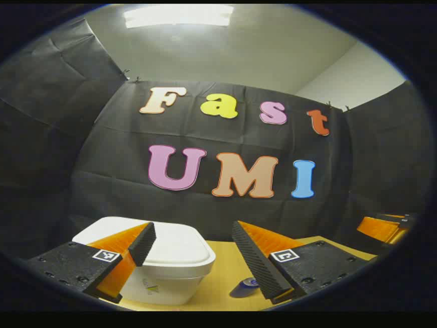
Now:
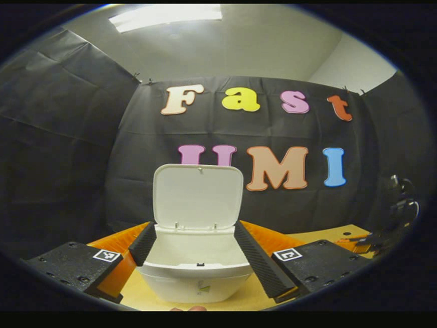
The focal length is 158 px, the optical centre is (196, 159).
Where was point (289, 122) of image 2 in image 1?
[264, 132]
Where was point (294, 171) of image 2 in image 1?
[261, 180]
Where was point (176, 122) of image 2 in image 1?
[152, 121]
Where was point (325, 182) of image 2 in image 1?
[293, 193]
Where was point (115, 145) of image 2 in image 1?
[89, 138]
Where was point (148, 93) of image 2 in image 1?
[132, 90]
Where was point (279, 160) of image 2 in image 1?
[248, 168]
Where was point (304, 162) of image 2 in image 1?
[273, 172]
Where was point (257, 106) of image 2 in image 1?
[235, 114]
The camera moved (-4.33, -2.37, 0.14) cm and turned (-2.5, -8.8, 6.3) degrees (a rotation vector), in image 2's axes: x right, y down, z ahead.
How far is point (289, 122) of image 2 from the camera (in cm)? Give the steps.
Same point in image 1: (264, 132)
Lens distortion: too large to triangulate
Depth ~ 84.8 cm
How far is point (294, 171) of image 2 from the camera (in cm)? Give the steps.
Same point in image 1: (261, 180)
Lens distortion: too large to triangulate
Depth ~ 78.4 cm
